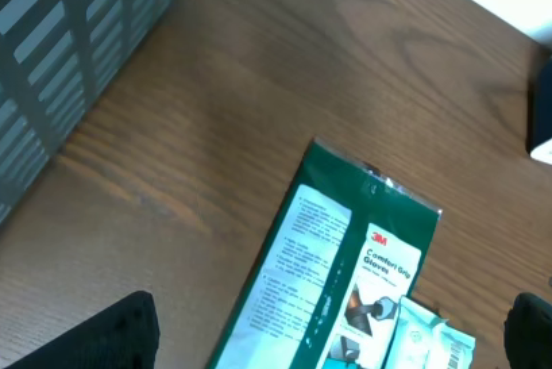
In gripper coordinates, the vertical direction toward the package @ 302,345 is down.
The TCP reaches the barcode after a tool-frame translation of 4in to the right, 9in down and 8in forward.
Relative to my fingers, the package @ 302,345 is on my left.
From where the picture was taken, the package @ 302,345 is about 13in away.
